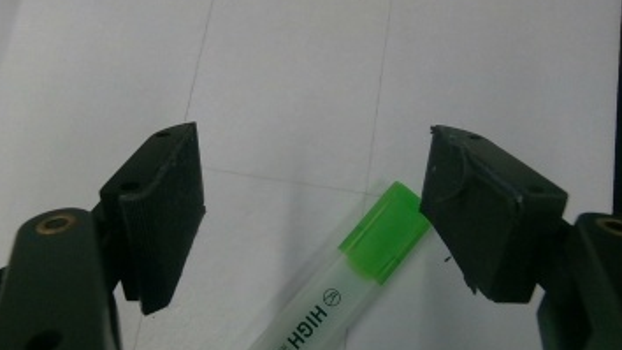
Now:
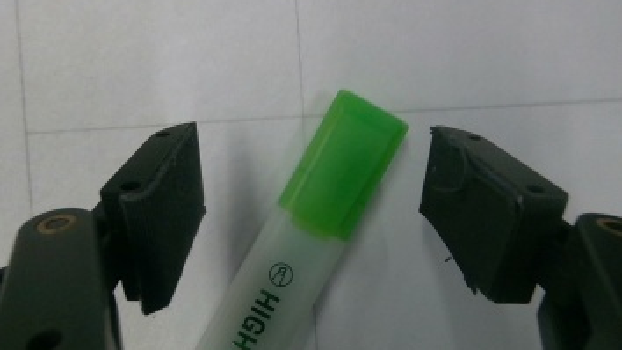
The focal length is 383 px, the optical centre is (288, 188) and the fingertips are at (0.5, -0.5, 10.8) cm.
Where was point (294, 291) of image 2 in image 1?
[339, 310]
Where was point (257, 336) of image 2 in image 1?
[306, 338]
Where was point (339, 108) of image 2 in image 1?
[393, 193]
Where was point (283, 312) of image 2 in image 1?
[329, 324]
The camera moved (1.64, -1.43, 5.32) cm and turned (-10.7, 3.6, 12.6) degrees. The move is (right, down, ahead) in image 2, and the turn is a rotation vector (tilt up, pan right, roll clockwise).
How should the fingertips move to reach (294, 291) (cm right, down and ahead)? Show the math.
In image 1: (339, 310)
Lens distortion: small
With the camera's turn undone = (339, 310) rotated by (10.7, -3.6, -12.6) degrees = (330, 224)
Parallax in y = 224 - 291 = -67 px
Pixels from centre = 224 - 188 = 36 px
Depth = (focal length * move down - pixels from centre * move ahead) / parallax = (383 * (-1.43) - 36 * 5.32) / (-67) = (-547.69 - 191.52) / (-67) = -739.21 / (-67) = 11.0 cm
Right of the camera = (x - centre x) * depth / focal length = (294 - 288) * 11.0 / 383 = 0.2 cm
Down from the camera = (y - centre y) * depth / focal length = (291 - 188) * 11.0 / 383 = 3.0 cm
From the fingertips = (right, down, depth) - fingertips = (0.2, 3.0, 11.0) - (0.5, -0.5, 10.8) = (-0.3, 3.5, 0.2) cm
Would closing now pinch that exact spot? no
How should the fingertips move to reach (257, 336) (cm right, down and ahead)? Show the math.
In image 1: (306, 338)
Lens distortion: small
With the camera's turn undone = (306, 338) rotated by (10.7, -3.6, -12.6) degrees = (305, 256)
Parallax in y = 256 - 336 = -80 px
Pixels from centre = 256 - 188 = 68 px
Depth = (focal length * move down - pixels from centre * move ahead) / parallax = (383 * (-1.43) - 68 * 5.32) / (-80) = (-547.69 - 361.76) / (-80) = -909.45 / (-80) = 11.4 cm
Right of the camera = (x - centre x) * depth / focal length = (257 - 288) * 11.4 / 383 = -0.9 cm
Down from the camera = (y - centre y) * depth / focal length = (336 - 188) * 11.4 / 383 = 4.4 cm
From the fingertips = (right, down, depth) - fingertips = (-0.9, 4.4, 11.4) - (0.5, -0.5, 10.8) = (-1.4, 4.9, 0.6) cm
Would closing now pinch that exact spot? no
